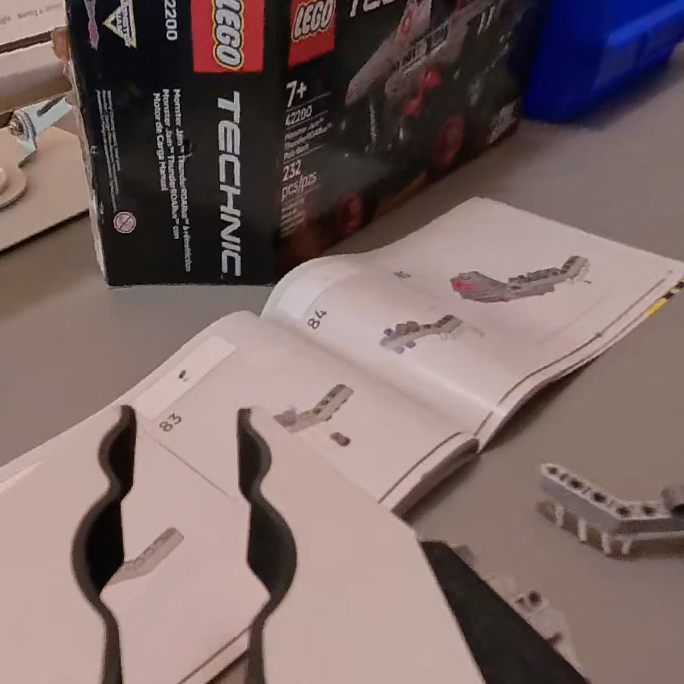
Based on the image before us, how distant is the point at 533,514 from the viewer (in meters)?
0.253

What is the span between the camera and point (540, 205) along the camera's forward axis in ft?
1.506

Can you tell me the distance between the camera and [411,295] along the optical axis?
0.339 meters

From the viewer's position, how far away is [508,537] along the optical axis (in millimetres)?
243

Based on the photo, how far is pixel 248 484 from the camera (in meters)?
0.126

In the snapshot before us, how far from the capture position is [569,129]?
55.7cm

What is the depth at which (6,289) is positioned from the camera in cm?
34.8
